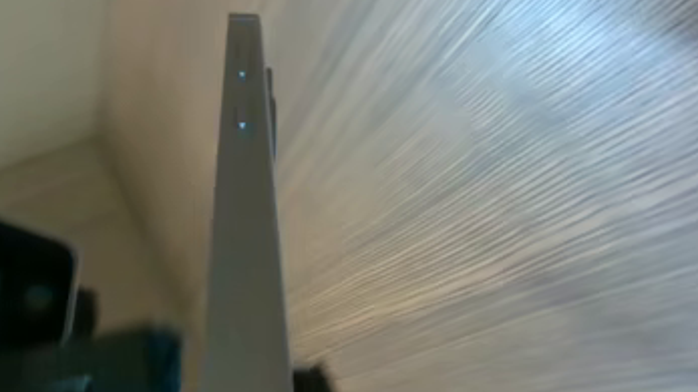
less depth (pixel x=618, y=314 vs pixel x=173, y=196):
pixel x=618, y=314
front-most of pixel x=437, y=179, pixel x=632, y=372:
pixel x=632, y=372
pixel x=401, y=272 camera depth:
40cm
